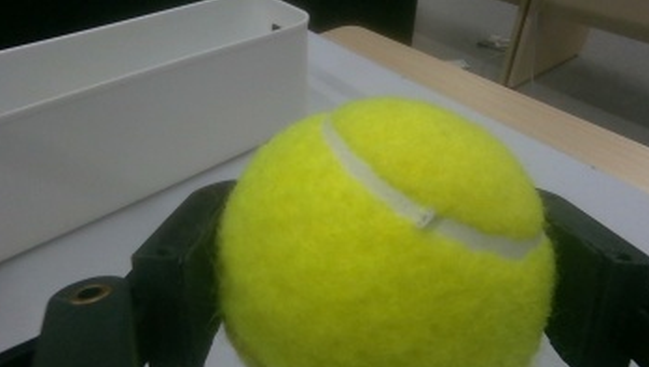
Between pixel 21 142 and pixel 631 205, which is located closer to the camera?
pixel 21 142

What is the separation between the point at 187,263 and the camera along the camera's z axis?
2.64 inches

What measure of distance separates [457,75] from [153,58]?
1.105ft

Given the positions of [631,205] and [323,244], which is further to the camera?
[631,205]

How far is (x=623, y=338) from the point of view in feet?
0.226

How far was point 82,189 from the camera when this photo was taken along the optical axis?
0.260 meters

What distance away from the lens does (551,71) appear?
1.829 m

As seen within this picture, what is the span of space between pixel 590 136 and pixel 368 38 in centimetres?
31.5

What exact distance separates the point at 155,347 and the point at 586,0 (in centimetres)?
173.6

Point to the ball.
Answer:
(386, 254)

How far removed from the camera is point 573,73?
5.946 feet

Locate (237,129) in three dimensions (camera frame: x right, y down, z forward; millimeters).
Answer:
(-66, -41, 311)

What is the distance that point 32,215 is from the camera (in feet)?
0.819

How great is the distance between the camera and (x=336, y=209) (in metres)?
0.062

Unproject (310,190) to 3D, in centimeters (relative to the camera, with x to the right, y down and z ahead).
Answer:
(-0.2, 0.1, 6.5)

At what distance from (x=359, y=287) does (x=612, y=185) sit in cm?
32.7

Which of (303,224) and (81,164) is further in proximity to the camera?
(81,164)

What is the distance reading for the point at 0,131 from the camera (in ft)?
0.705
